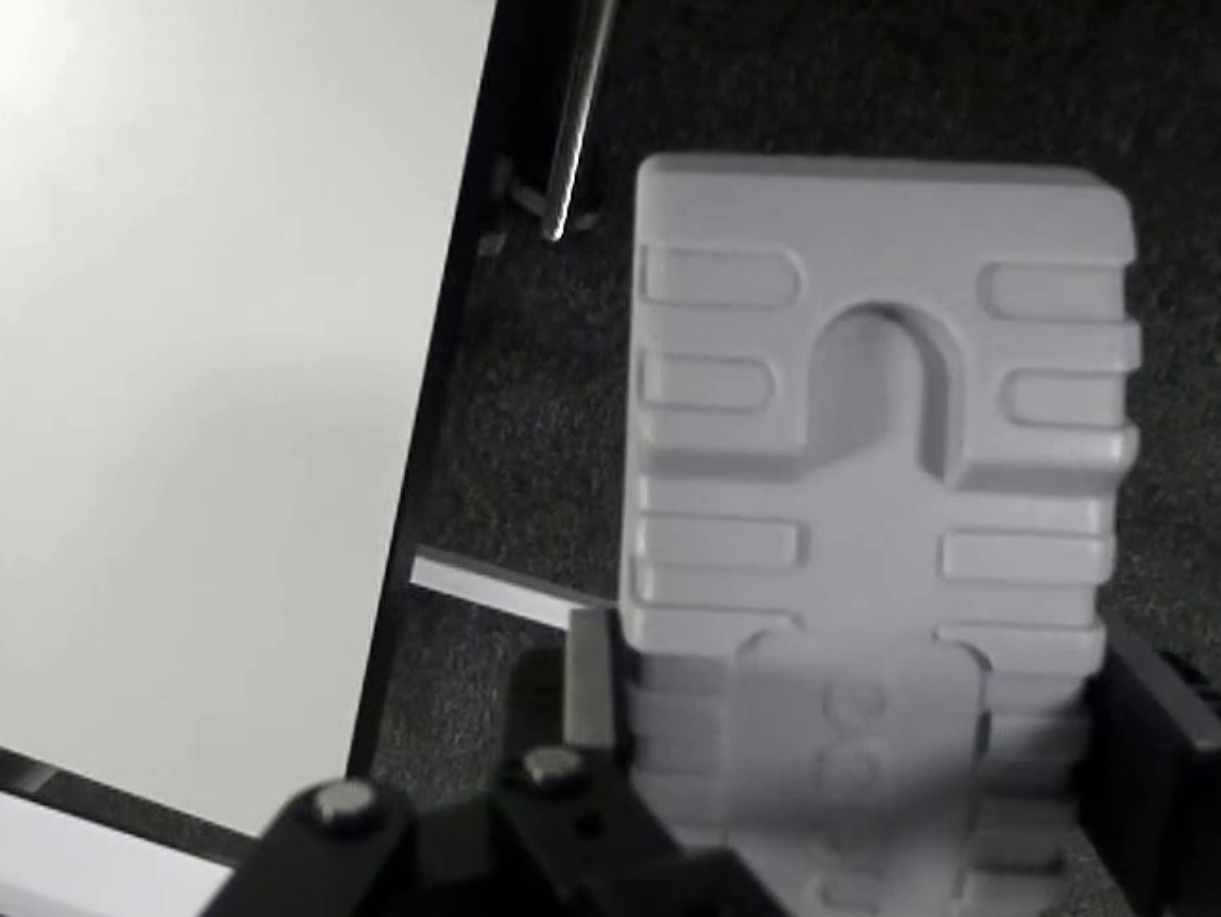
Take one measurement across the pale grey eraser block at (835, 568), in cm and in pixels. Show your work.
Real size ≈ 5.5 cm
Edges: (620, 559), (1105, 581)
Size in the image = sqrt((1105 - 620)^2 + (581 - 559)^2) = 485 px
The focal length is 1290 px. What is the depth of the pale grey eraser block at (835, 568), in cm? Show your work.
Distance = focal length * real size / size in the image = 1290 * 5.5 / 485 = 14.6 cm
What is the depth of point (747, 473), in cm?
14.5
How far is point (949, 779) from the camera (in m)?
0.15
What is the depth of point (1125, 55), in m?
0.95
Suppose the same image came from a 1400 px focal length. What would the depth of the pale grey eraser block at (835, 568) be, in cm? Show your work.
Distance = focal length * real size / size in the image = 1400 * 5.5 / 485 = 15.9 cm
